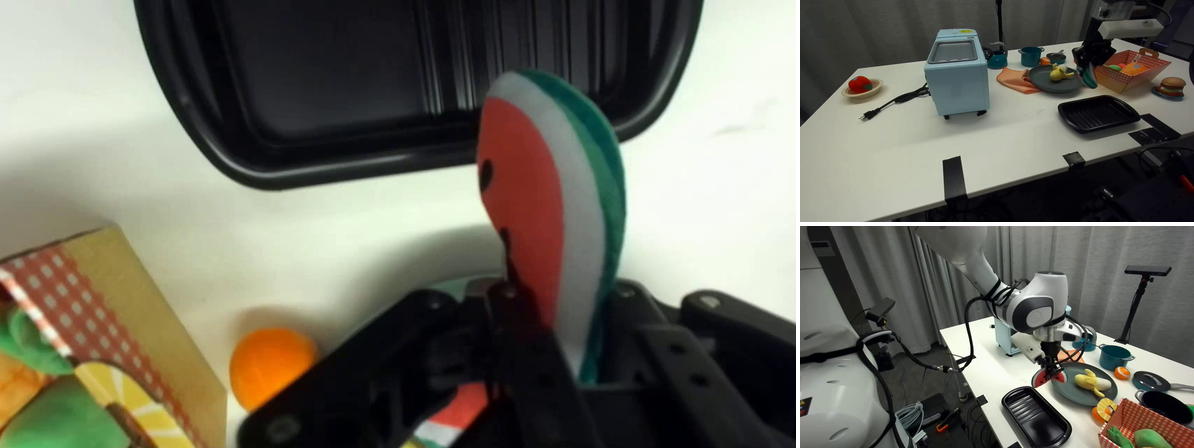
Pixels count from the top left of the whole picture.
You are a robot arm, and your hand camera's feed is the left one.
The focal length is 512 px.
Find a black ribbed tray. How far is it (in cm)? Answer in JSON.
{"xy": [324, 52], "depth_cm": 26.4}
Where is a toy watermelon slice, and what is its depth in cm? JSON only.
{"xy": [530, 185], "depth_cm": 13.5}
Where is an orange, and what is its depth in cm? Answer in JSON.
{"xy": [272, 368], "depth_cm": 30.0}
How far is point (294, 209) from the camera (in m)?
0.30
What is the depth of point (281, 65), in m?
0.27
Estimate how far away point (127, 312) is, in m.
0.27
